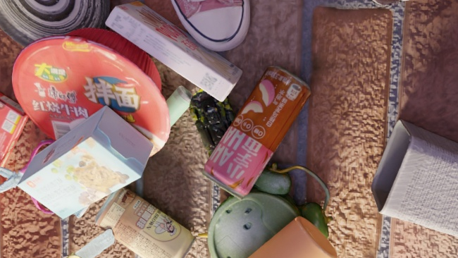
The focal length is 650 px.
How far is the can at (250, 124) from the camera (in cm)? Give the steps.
Endpoints: (292, 74), (220, 187)
Real size ≈ 15.0 cm
Apparent size = √((292 - 220)² + (187 - 74)²) = 134 px
Depth = focal length × real size / apparent size = 650 × 15.0 / 134 = 72.8 cm
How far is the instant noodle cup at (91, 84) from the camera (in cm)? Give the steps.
Endpoints: (14, 97), (165, 98)
Real size ≈ 17.5 cm
Apparent size = √((165 - 14)² + (98 - 97)²) = 151 px
Depth = focal length × real size / apparent size = 650 × 17.5 / 151 = 75.3 cm
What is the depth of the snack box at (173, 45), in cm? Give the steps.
Endpoints: (114, 7), (233, 87)
Real size ≈ 16.5 cm
Apparent size = √((233 - 114)² + (87 - 7)²) = 143 px
Depth = focal length × real size / apparent size = 650 × 16.5 / 143 = 75.0 cm
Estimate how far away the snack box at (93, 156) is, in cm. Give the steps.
Endpoints: (39, 201), (137, 130)
Real size ≈ 14.2 cm
Apparent size = √((137 - 39)² + (201 - 130)²) = 121 px
Depth = focal length × real size / apparent size = 650 × 14.2 / 121 = 76.3 cm
